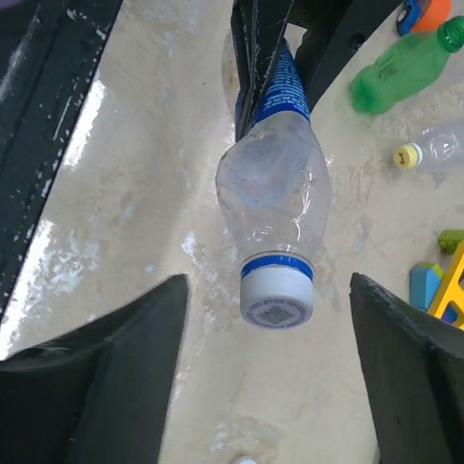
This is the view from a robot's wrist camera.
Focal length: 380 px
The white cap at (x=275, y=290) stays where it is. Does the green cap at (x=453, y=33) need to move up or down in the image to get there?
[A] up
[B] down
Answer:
B
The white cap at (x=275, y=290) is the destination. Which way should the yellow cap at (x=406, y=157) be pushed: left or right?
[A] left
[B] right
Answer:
A
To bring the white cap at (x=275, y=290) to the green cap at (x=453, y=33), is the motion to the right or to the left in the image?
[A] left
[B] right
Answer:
B
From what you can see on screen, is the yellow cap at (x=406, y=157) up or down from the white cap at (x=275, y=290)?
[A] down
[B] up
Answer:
B
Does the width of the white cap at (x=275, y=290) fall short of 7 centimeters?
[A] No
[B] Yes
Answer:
B
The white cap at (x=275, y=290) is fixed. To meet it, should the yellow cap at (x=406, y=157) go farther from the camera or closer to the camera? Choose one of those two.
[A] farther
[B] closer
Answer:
B
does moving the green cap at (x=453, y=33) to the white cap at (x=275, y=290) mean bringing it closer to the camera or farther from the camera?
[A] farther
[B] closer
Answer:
B
